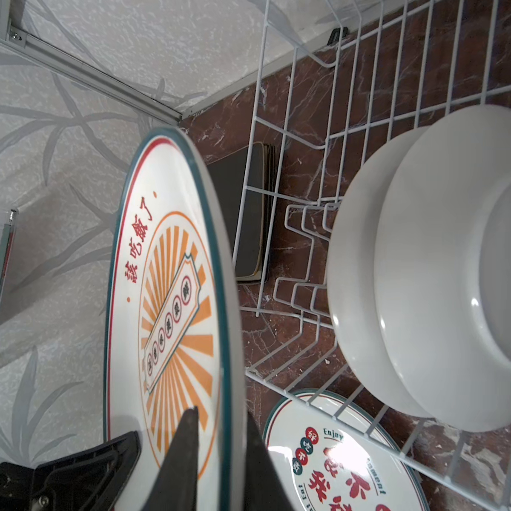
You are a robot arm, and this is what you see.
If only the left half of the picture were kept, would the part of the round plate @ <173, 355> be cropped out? no
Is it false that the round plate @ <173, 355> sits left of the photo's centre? no
